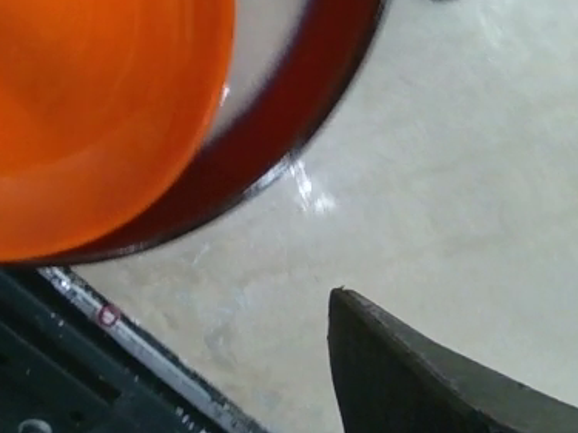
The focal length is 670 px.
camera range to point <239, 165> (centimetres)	18.6
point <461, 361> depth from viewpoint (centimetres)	10.6
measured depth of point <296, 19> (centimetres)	16.9
